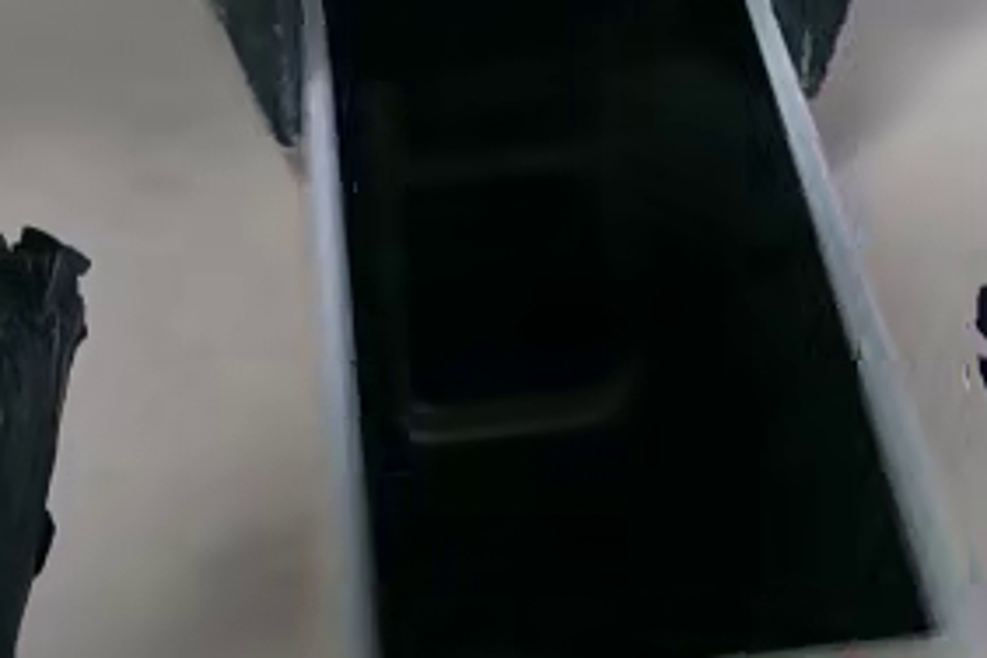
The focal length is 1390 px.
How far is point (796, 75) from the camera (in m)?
0.155
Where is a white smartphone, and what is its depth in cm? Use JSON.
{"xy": [624, 194], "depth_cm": 14.8}
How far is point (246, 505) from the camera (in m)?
0.139
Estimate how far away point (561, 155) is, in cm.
15.0
